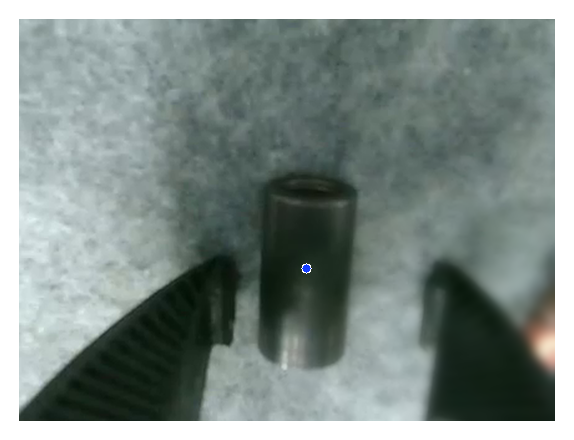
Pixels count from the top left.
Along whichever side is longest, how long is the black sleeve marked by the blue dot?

4.3cm.

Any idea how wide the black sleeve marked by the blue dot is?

2.0cm.

